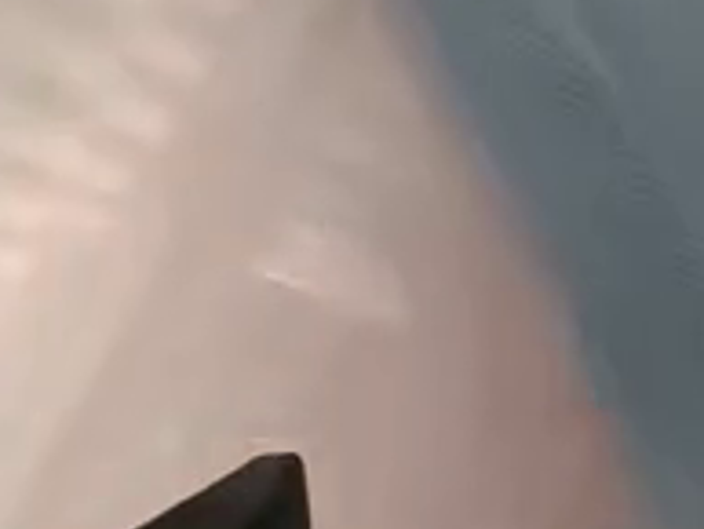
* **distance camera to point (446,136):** 0.25 meters.
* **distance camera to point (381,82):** 0.24 meters.
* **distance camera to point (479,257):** 0.27 meters.
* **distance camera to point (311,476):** 0.29 meters.
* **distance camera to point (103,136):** 0.24 meters.
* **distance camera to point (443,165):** 0.25 meters.
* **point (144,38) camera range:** 0.23 meters.
